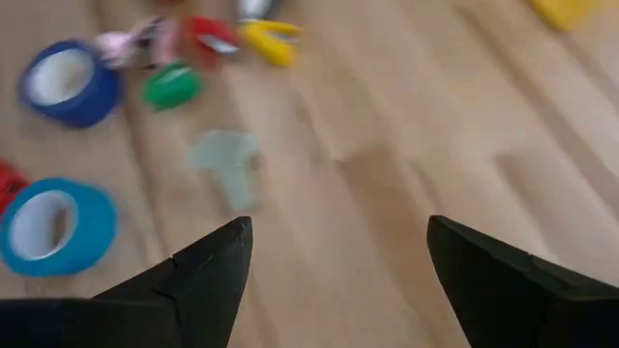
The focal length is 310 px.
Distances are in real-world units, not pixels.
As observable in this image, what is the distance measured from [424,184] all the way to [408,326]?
87 millimetres

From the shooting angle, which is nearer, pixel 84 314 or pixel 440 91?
pixel 84 314

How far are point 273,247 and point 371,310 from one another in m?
0.072

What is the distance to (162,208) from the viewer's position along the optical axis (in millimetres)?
217

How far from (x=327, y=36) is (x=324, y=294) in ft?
0.612

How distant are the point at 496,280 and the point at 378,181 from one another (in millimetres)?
135

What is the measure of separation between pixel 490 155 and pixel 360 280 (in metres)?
0.117

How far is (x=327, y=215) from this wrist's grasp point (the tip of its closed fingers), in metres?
0.095

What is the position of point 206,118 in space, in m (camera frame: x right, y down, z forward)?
(-0.081, -0.042, 0.232)

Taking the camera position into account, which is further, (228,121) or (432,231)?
(228,121)

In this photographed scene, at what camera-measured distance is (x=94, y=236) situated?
199 millimetres

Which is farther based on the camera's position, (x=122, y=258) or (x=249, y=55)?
(x=249, y=55)

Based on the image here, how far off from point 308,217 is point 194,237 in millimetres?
77

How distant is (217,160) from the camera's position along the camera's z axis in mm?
185

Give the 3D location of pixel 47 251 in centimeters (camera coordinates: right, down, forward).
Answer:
(-17.5, 5.1, 20.2)

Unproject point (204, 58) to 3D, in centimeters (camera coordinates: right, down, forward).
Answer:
(-8.8, -9.2, 24.6)

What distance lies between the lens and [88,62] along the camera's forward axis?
0.746ft

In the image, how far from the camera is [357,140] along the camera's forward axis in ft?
0.705

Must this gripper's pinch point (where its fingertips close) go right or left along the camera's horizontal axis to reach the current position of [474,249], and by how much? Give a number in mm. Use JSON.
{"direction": "right", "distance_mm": 30}

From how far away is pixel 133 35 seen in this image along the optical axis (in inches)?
9.45

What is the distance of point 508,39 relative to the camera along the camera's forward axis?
0.732 ft

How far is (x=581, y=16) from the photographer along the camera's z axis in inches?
8.71

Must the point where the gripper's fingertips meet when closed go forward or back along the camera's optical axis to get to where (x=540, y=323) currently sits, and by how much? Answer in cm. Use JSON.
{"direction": "back", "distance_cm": 4.9}

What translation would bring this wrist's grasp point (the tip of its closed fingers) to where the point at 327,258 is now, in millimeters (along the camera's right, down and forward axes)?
(-3, 34, 87)

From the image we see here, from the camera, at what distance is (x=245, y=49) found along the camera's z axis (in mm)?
244

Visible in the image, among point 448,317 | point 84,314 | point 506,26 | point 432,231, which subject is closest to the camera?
point 84,314

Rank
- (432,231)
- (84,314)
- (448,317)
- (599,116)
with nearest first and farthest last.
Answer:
(84,314) < (432,231) < (448,317) < (599,116)
